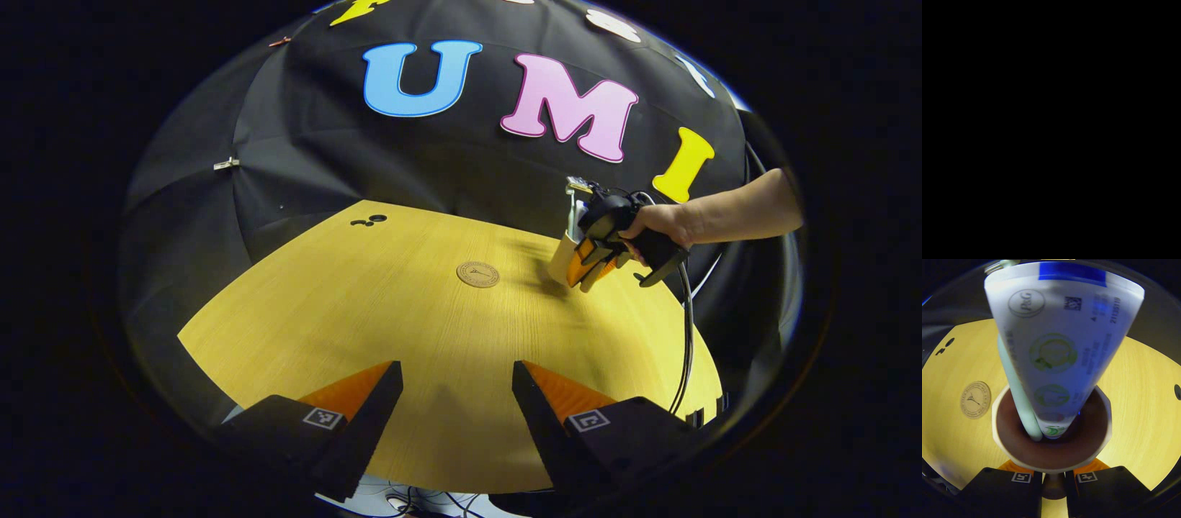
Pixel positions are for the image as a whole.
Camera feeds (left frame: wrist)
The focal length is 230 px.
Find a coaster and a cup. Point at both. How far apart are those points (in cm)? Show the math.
Coaster: pixel (477, 274), depth ≈ 47.2 cm
Cup: pixel (562, 258), depth ≈ 43.2 cm
Offset in the image plane ≈ 17.3 cm
Depth offset = 47.2 - 43.2 = 4.0 cm
Straight-line distance = sqrt(offset in the image plane^2 + depth offset^2) = sqrt(17.3^2 + 4.0^2) = 17.8 cm
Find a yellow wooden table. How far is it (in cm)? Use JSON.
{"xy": [404, 337], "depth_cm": 30.3}
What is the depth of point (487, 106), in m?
0.445
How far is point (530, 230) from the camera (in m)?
0.716
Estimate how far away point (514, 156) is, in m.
0.543
